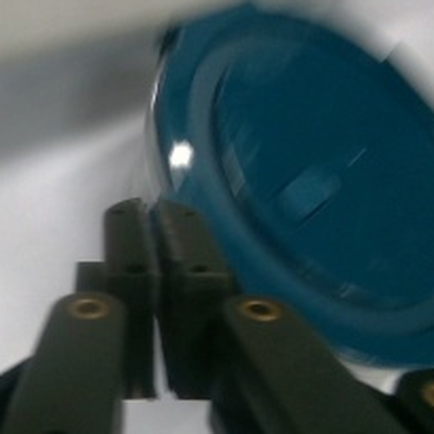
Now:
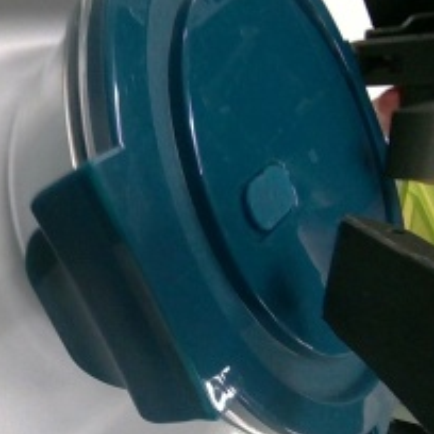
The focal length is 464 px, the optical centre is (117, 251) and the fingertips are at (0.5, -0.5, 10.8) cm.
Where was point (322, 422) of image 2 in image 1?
[390, 345]
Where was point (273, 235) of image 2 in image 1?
[312, 218]
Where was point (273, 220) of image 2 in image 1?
[310, 207]
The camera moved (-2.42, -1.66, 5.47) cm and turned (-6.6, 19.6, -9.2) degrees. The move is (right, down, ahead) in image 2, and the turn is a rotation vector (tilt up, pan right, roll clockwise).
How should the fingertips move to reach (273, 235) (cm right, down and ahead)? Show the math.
Same point in image 1: (312, 218)
Lens distortion: small
Without the rotation = (312, 218) rotated by (6.6, -19.6, 9.2) degrees = (151, 186)
Disparity in x = 151 − 273 = -122 px
Pixels from centre = 151 − 117 = 34 px
Depth = (focal length × move right − pixels from centre × move ahead) ÷ disparity = (464 × (-2.42) − 34 × 5.47) ÷ (-122) = (-1122.88 − 185.98) ÷ (-122) = -1308.86 ÷ (-122) = 10.7 cm
Right of the camera = (x − centre x) × depth ÷ focal length = (273 − 117) × 10.7 ÷ 464 = 3.6 cm
Down from the camera = (y − centre y) × depth ÷ focal length = (235 − 251) × 10.7 ÷ 464 = -0.4 cm
From the fingertips = (right, down, depth) − fingertips = (3.6, -0.4, 10.7) − (0.5, -0.5, 10.8) = (3.1, 0.1, -0.1) cm
Would closing now pinch that exact spot? maybe
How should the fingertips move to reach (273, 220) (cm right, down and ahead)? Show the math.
Same point in image 1: (310, 207)
Lens distortion: small
Without the rotation = (310, 207) rotated by (6.6, -19.6, 9.2) degrees = (151, 175)
Disparity in x = 151 − 273 = -122 px
Pixels from centre = 151 − 117 = 34 px
Depth = (focal length × move right − pixels from centre × move ahead) ÷ disparity = (464 × (-2.42) − 34 × 5.47) ÷ (-122) = (-1122.88 − 185.98) ÷ (-122) = -1308.86 ÷ (-122) = 10.7 cm
Right of the camera = (x − centre x) × depth ÷ focal length = (273 − 117) × 10.7 ÷ 464 = 3.6 cm
Down from the camera = (y − centre y) × depth ÷ focal length = (220 − 251) × 10.7 ÷ 464 = -0.7 cm
From the fingertips = (right, down, depth) − fingertips = (3.6, -0.7, 10.7) − (0.5, -0.5, 10.8) = (3.1, -0.2, -0.1) cm
Would closing now pinch that exact spot? maybe
